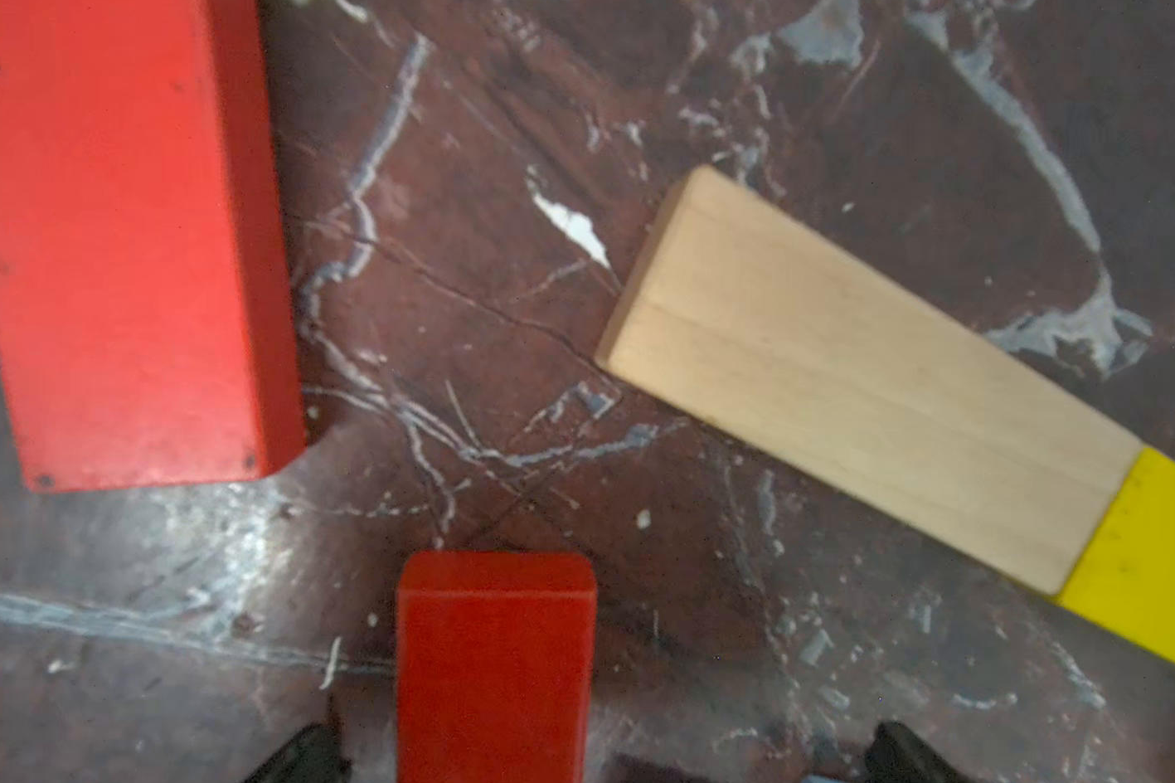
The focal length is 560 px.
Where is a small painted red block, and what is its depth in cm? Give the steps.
Position in the image: (493, 612)
Opposite edges: (398, 745), (584, 746)
Apparent size = √((584 − 398)² + (746 − 745)²) = 186 px
True size ≈ 2.9 cm
Distance = focal length × true size ÷ apparent size = 560 × 2.9 ÷ 186 = 8.7 cm
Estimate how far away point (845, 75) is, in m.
0.090
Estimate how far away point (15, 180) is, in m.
0.064
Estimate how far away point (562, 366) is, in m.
0.093
